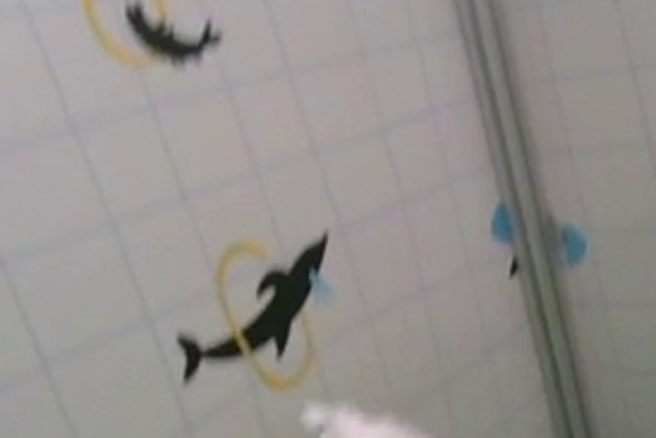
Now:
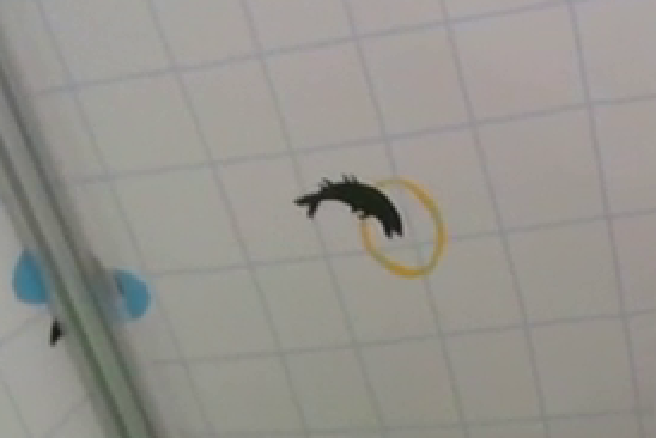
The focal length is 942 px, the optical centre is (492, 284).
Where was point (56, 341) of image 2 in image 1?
[513, 274]
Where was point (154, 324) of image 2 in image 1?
[586, 271]
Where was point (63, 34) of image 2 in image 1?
[553, 39]
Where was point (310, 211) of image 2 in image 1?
out of view
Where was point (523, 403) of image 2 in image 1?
out of view
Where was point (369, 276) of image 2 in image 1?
out of view
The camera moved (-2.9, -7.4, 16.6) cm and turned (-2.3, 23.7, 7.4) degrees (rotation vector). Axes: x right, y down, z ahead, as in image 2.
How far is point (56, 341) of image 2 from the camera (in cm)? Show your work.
In image 1: (513, 274)
Lens distortion: small
With the camera's turn undone = (513, 274) rotated by (2.3, -23.7, -7.4) degrees = (100, 257)
Parallax in y = 257 - 341 = -84 px
Pixels from centre = 257 - 284 = -27 px
Depth = (focal length * move down - pixels from centre * move ahead) / parallax = (942 * (-7.4) - (-27) * 16.6) / (-84) = (-6970.8 - (-448.2)) / (-84) = -6522.6 / (-84) = 77.7 cm
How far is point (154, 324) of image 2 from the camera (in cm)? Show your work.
In image 1: (586, 271)
Lens distortion: small
With the camera's turn undone = (586, 271) rotated by (2.3, -23.7, -7.4) degrees = (182, 245)
Parallax in y = 245 - 324 = -79 px
Pixels from centre = 245 - 284 = -39 px
Depth = (focal length * move down - pixels from centre * move ahead) / parallax = (942 * (-7.4) - (-39) * 16.6) / (-79) = (-6970.8 - (-647.4)) / (-79) = -6323.4 / (-79) = 80.0 cm
